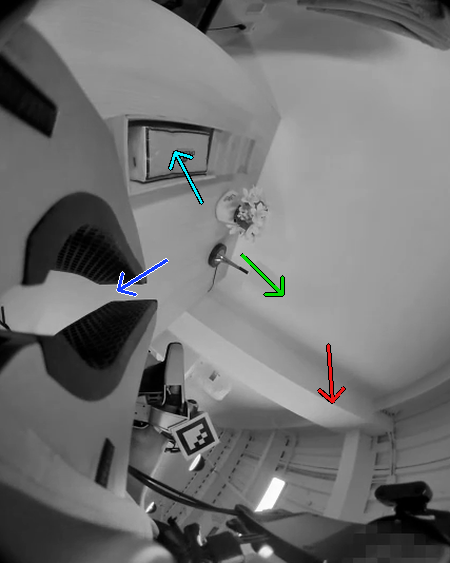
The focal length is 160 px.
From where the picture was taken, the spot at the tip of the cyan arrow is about 23 centimetres away.
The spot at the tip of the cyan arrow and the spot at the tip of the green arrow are 97 centimetres apart.
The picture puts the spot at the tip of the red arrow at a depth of 96 centimetres.
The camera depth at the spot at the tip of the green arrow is 102 centimetres.
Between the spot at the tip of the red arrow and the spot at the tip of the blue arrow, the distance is 164 centimetres.
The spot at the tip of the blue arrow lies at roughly 39 centimetres from the camera.
